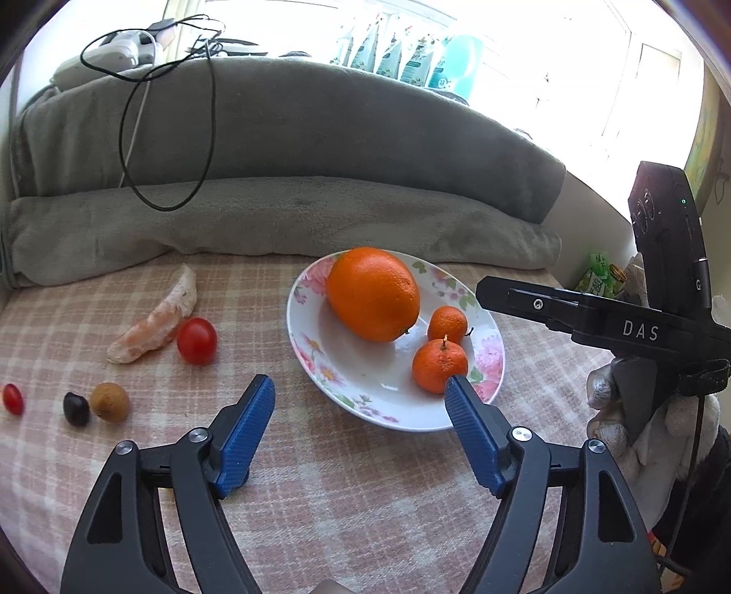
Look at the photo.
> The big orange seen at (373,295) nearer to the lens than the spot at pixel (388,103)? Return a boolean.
true
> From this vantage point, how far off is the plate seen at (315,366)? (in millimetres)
170
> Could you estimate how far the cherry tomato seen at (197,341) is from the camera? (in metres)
0.166
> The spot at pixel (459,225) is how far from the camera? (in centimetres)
33.7
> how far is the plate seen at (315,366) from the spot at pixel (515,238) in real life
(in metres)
0.360
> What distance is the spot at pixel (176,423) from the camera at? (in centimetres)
14.3
